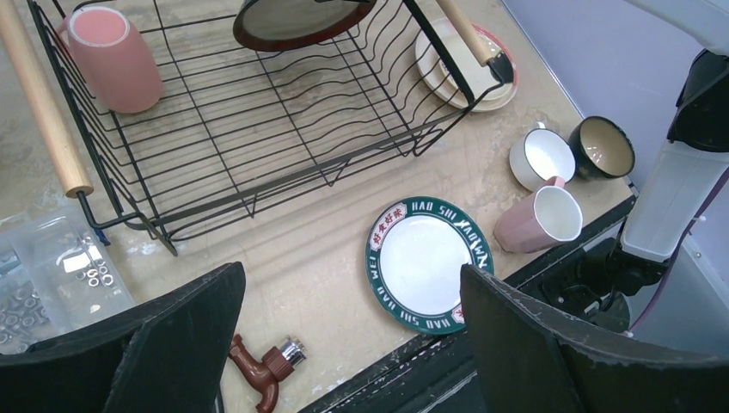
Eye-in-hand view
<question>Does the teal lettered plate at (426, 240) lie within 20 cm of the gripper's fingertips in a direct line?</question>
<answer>No</answer>
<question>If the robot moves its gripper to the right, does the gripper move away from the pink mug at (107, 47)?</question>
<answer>Yes</answer>
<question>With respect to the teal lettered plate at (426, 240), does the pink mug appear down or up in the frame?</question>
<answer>Up</answer>
